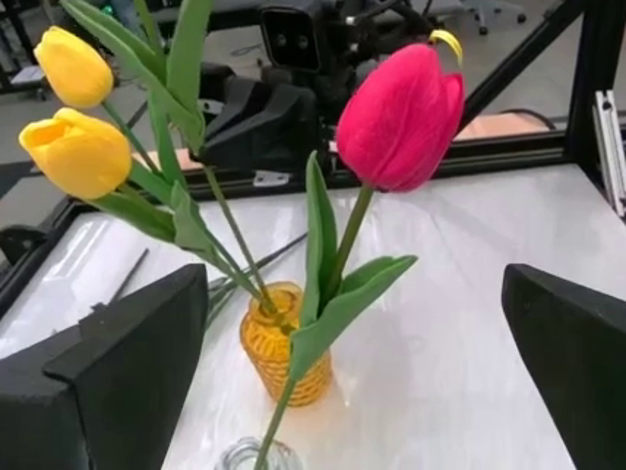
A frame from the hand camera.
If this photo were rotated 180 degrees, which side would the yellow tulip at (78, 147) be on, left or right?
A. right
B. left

A.

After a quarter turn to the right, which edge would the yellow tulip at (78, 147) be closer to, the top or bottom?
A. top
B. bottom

A.

